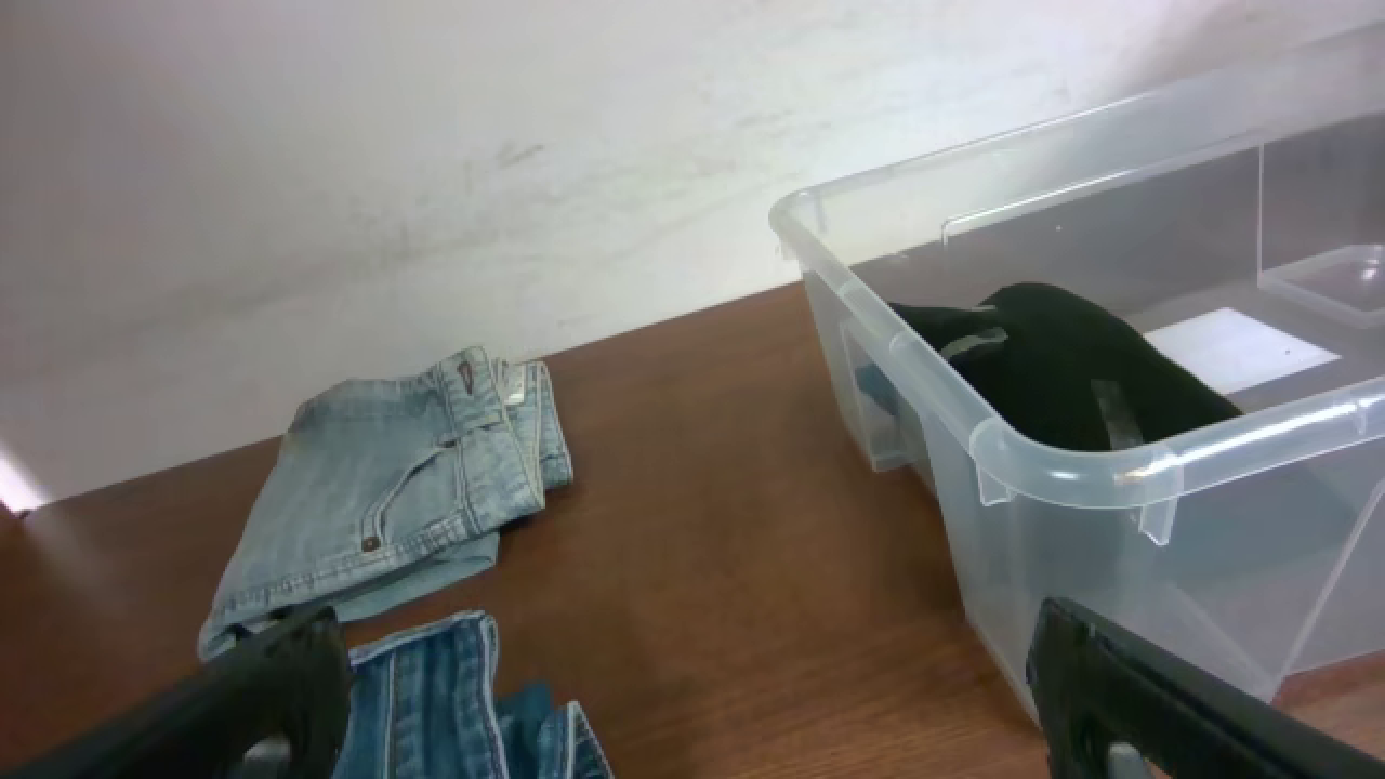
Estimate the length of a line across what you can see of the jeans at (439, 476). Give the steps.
Actual span ≈ 19.6 cm
Edge pixels: (245, 529), (562, 444)
Span in pixels = sqrt((562 - 245)^2 + (529 - 444)^2) = 328 px
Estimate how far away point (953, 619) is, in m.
0.292
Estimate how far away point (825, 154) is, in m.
0.590
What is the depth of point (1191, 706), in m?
0.066
